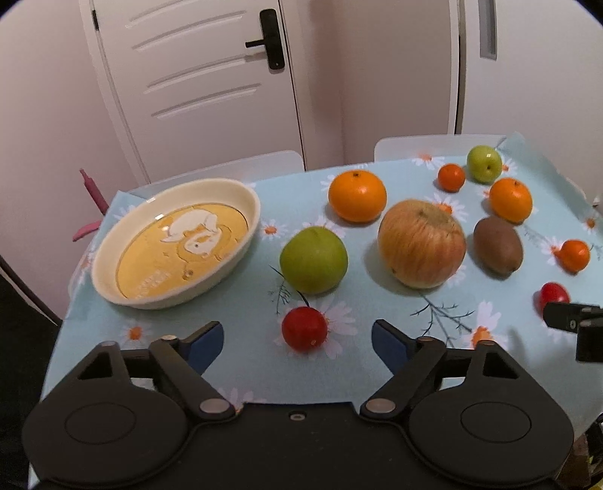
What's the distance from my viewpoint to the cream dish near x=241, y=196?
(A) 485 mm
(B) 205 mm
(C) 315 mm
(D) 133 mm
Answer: C
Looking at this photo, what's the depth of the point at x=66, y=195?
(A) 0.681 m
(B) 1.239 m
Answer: A
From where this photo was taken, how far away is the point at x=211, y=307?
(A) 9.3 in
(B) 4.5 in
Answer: A
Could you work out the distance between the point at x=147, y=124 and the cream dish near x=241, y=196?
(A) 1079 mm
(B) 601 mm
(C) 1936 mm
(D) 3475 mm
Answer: A
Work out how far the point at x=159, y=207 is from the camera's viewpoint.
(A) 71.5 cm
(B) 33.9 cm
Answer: B
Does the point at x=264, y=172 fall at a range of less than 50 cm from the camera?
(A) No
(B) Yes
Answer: B
